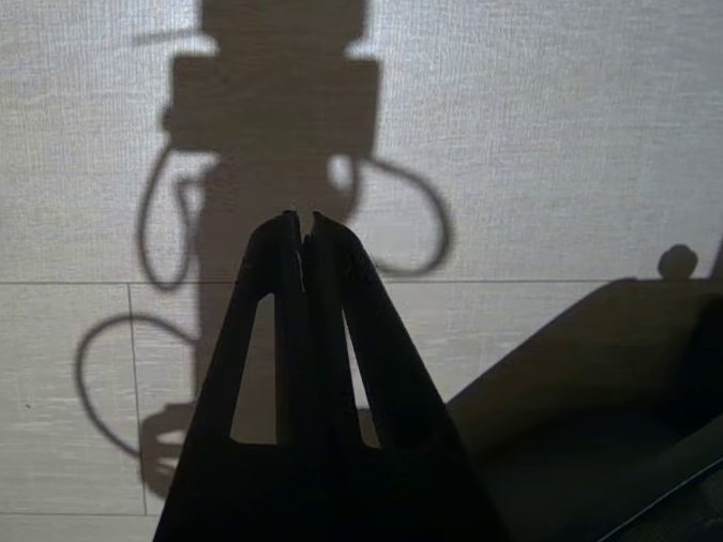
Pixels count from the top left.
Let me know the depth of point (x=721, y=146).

48.7 centimeters

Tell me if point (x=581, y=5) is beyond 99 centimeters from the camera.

no

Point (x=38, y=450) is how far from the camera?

49.2 centimeters

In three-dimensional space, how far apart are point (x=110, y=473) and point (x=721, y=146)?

47.8 centimeters

